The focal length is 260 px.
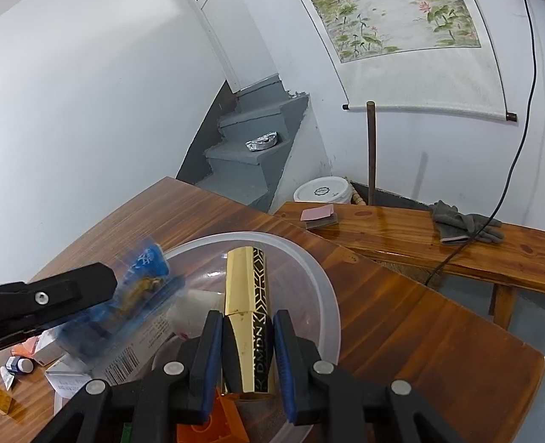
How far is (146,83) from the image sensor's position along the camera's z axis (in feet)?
5.317

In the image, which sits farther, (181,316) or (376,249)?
(376,249)

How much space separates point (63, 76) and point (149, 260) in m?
2.118

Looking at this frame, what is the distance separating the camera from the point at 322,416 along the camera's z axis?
0.057 metres

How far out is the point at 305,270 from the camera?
16.0cm

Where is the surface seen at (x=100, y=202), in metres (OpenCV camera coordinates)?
(-1.267, -0.180, 1.657)

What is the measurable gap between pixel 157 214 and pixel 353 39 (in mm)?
990

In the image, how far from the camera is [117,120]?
1.580m

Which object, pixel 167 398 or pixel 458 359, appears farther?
pixel 458 359

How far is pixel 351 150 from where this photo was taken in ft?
4.191

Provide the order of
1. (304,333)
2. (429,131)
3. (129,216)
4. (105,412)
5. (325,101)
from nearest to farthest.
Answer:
(105,412)
(304,333)
(129,216)
(429,131)
(325,101)

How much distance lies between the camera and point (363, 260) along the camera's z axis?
194 millimetres

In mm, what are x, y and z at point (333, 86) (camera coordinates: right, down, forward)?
(303, -647, 1116)

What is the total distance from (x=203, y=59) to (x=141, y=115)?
2.236ft

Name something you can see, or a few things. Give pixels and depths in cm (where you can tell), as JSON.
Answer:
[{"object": "clear plastic bowl", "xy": [320, 285]}, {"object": "orange brick", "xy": [214, 433], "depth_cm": 9.2}]

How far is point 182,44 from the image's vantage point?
5.444 feet

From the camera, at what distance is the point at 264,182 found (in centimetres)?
137.5

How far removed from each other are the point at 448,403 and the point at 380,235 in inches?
26.05
